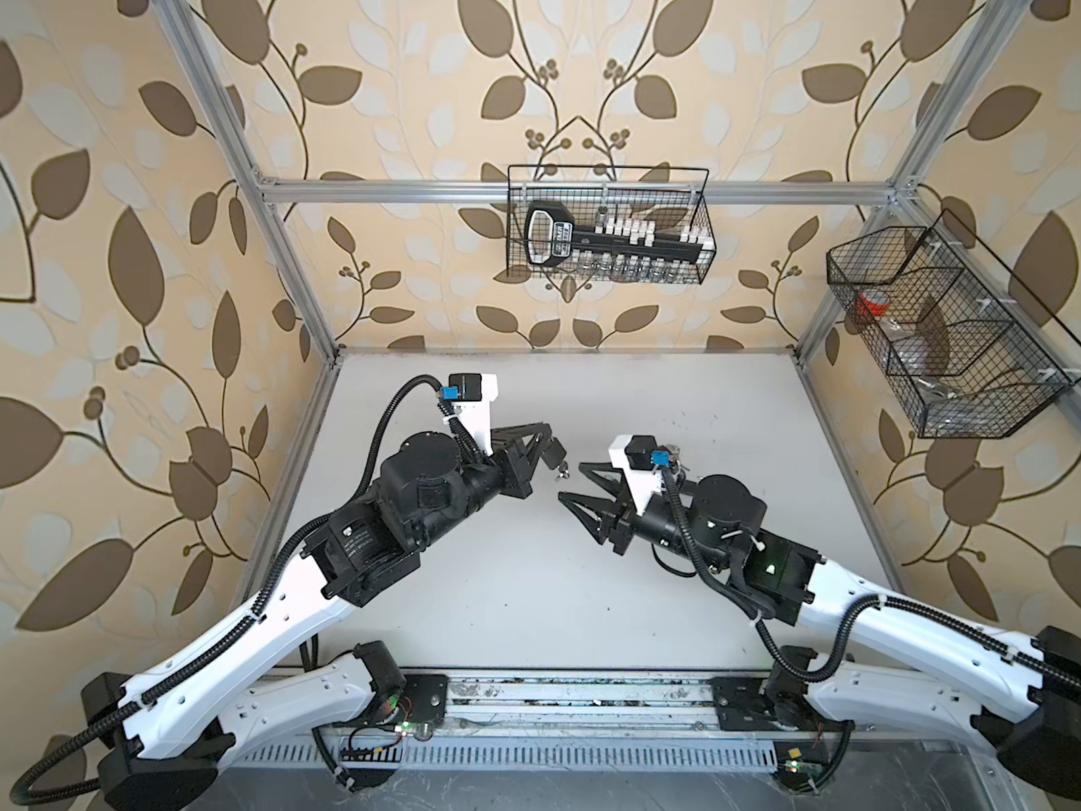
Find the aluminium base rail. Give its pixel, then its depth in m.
(595, 722), 0.744 m
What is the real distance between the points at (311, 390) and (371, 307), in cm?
26.3
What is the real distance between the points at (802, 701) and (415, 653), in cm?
58.7
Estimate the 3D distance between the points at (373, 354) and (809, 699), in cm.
108.1
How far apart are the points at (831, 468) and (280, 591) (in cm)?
102.4
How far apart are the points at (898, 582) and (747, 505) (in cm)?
66.3
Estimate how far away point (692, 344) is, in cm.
125.2
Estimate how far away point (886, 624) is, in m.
0.467
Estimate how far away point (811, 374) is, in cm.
124.7
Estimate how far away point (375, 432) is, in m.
0.586
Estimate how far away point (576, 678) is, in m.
0.779
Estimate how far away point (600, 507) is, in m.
0.576
